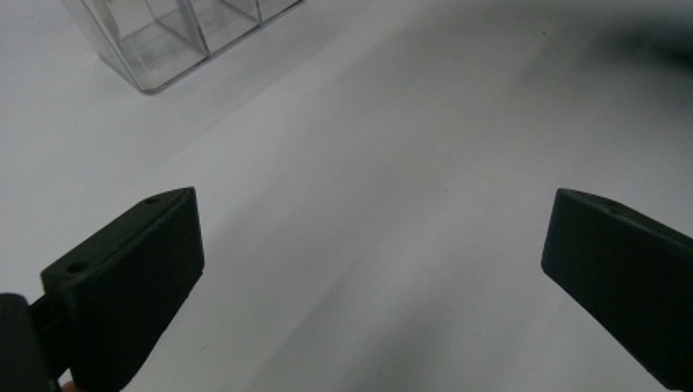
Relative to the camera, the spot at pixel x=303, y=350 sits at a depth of 129 mm.
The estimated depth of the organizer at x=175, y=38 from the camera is 188 mm.
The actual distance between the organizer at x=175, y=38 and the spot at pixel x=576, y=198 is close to 198 mm.
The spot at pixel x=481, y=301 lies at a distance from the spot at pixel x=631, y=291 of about 70 mm.
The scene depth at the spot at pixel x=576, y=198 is 83 mm.
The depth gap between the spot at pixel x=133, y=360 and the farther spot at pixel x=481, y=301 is 73 mm.
